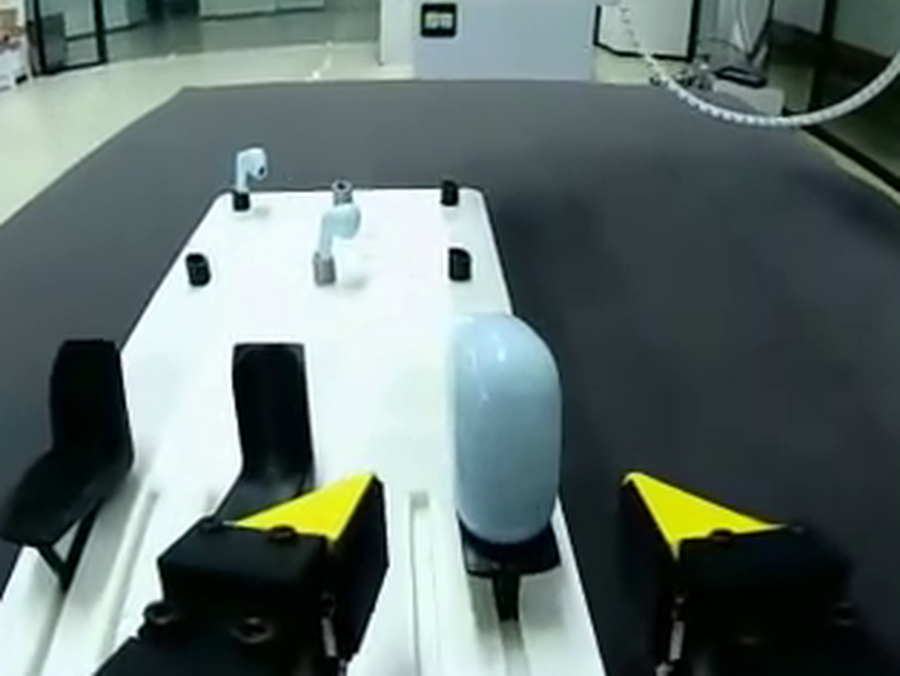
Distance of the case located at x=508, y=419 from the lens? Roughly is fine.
110 millimetres.
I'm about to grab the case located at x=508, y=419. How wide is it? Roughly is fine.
21 millimetres.
